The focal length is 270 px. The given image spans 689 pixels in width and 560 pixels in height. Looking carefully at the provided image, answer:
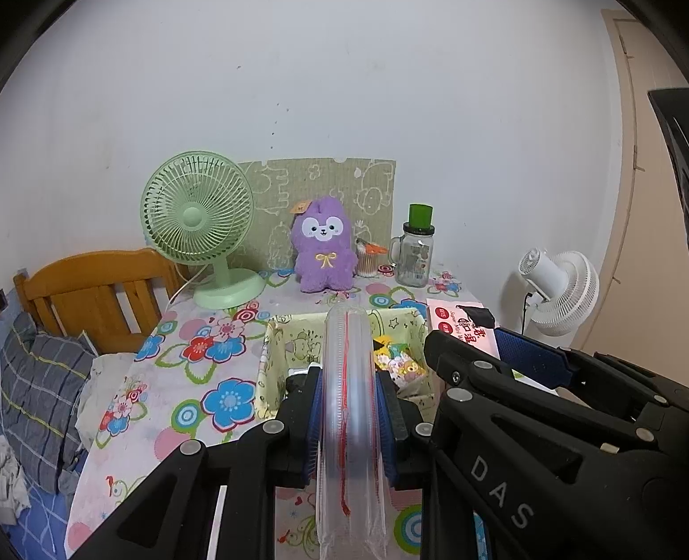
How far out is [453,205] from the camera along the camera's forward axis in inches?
27.64

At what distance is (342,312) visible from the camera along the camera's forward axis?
0.360 feet

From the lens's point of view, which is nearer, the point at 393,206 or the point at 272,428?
the point at 272,428

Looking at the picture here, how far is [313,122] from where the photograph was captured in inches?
22.38

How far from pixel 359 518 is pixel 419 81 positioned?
77.9cm

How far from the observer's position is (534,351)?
10.8 centimetres

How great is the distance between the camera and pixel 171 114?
0.486 metres

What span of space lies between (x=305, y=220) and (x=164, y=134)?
44.6 cm

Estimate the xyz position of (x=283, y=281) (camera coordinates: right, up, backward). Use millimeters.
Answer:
(-146, -2, -644)

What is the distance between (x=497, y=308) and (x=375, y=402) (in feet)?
3.163

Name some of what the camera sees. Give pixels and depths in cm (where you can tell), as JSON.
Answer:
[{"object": "white fan", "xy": [561, 288], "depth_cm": 62.8}, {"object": "pale yellow fabric basket", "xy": [273, 350], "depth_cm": 30.1}, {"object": "purple plush toy", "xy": [324, 250], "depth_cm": 58.1}, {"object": "green desk fan", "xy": [197, 226], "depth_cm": 41.3}, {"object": "green lid", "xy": [421, 216], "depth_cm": 56.2}, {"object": "wooden bed headboard", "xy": [91, 292]}]

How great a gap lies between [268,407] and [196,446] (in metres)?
0.174

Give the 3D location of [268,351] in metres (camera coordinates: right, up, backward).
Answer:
(-0.082, -0.076, -0.279)

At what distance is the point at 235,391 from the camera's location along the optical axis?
1.105 feet

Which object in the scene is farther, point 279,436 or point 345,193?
point 345,193

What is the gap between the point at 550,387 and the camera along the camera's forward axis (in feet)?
0.309

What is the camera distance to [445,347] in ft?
0.374

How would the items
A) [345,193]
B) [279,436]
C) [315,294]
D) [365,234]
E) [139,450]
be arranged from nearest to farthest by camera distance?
[279,436] → [139,450] → [315,294] → [345,193] → [365,234]
